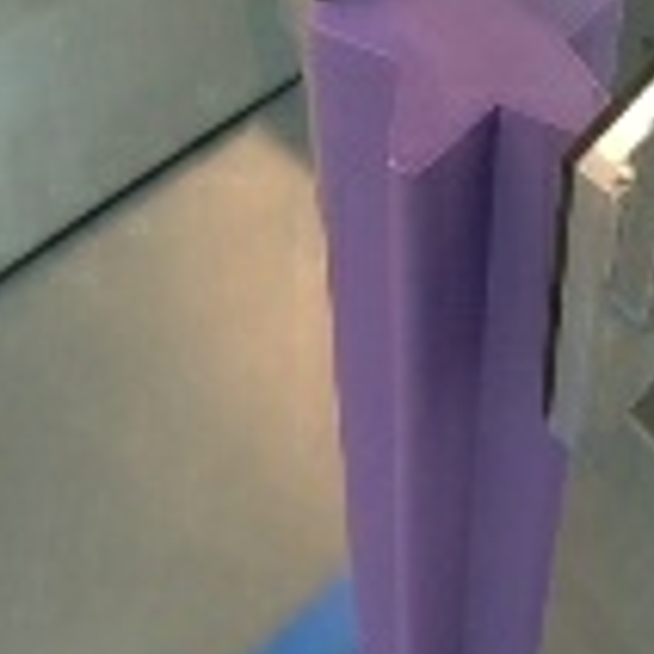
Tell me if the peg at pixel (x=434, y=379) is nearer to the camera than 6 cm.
no
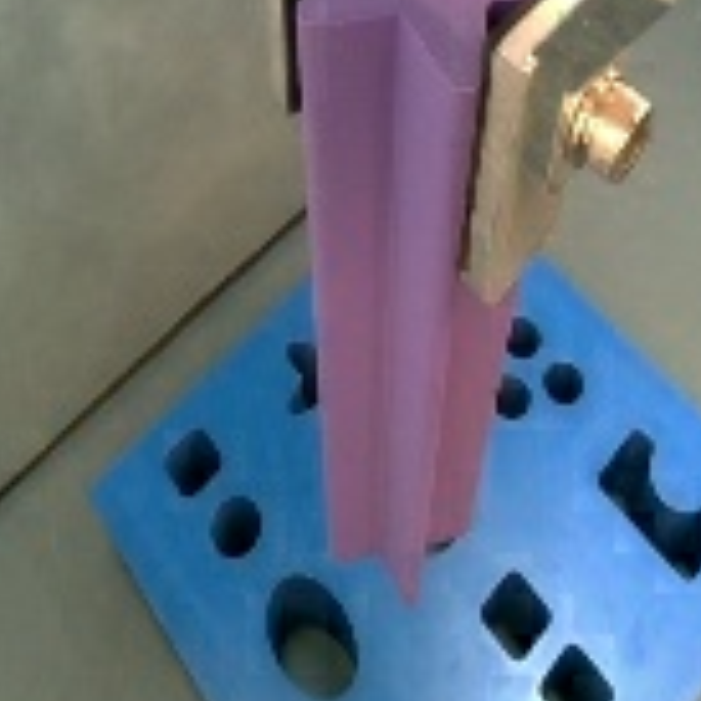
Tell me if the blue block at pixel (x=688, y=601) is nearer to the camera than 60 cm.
yes
